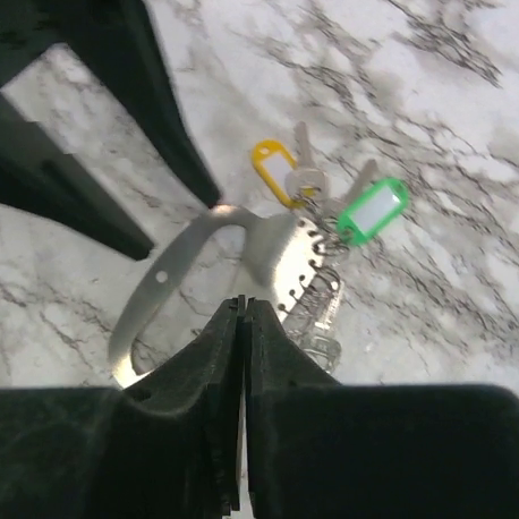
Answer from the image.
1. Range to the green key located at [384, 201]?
~26 cm
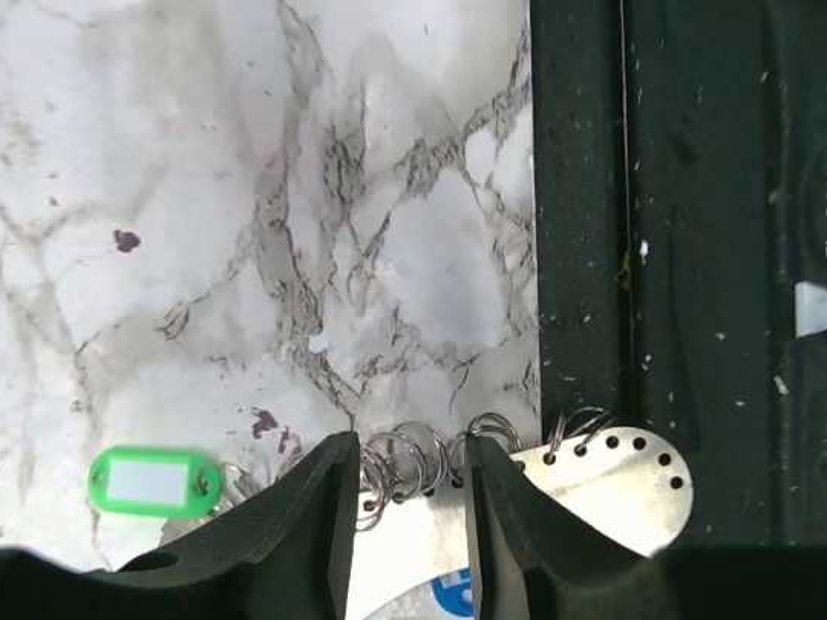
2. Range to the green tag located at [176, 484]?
~21 cm
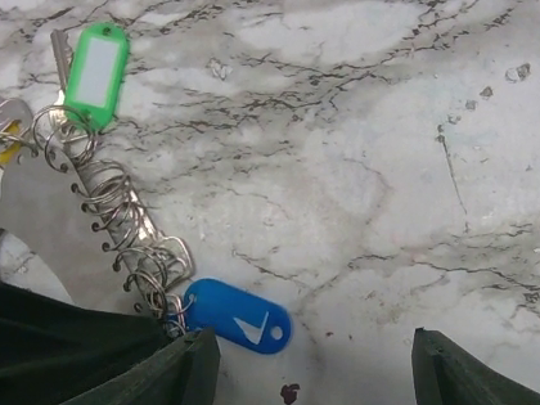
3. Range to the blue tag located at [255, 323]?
~21 cm
